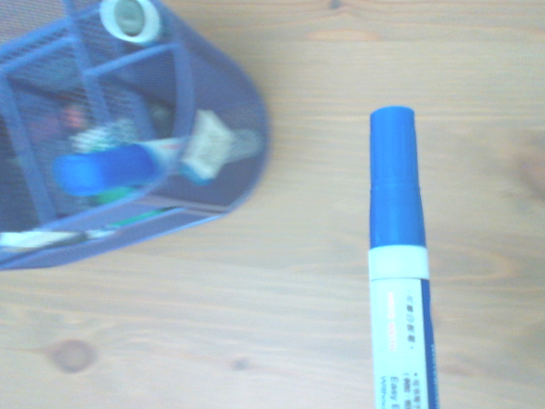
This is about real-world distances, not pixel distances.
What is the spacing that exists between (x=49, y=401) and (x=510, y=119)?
333mm

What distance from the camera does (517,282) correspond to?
29.7cm

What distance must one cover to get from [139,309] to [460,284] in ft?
0.641

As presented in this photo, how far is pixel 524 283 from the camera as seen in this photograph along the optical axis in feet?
0.973

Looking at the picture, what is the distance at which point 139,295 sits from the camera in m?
0.356

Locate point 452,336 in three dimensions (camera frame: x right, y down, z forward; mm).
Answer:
(99, 73, 306)

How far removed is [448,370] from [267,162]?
0.511 feet

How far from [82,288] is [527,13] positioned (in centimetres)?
31.0

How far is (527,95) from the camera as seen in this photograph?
29.5 cm

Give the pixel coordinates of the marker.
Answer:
[396,275]

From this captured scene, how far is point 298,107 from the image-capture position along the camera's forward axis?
327 mm

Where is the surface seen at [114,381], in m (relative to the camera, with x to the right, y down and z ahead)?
(-0.101, 0.113, 0.359)

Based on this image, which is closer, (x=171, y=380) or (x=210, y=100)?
(x=210, y=100)

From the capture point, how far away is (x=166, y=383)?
35.0cm

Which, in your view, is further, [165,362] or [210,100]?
[165,362]

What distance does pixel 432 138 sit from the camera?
307 millimetres

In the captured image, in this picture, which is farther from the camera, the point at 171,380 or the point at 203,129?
the point at 171,380

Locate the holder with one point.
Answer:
[120,147]

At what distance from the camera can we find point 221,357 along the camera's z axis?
34.3cm
